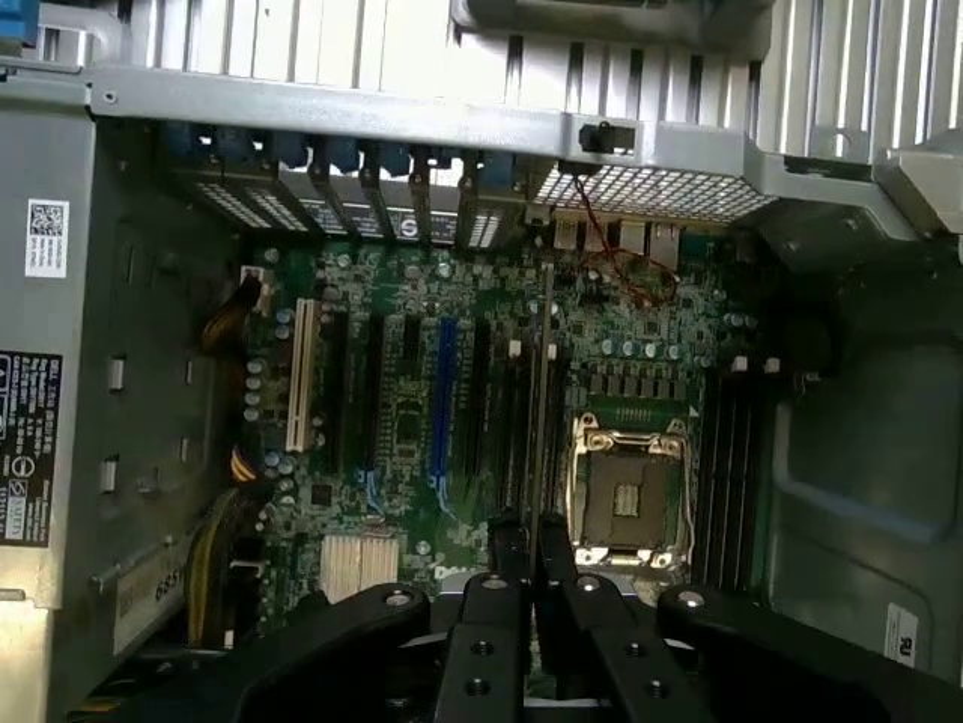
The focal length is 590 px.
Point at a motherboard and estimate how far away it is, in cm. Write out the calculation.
Location: (410, 413)
Edge pixels: (249, 437), (701, 406)
Size in the image = sqrt((701 - 249)**2 + (437 - 406)**2) = 453 px
True size ~ 27.1 cm
Depth = focal length * true size / size in the image = 590 * 27.1 / 453 = 35.3 cm
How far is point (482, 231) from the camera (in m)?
0.30
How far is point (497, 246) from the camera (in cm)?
34.0
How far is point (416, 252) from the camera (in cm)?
35.1
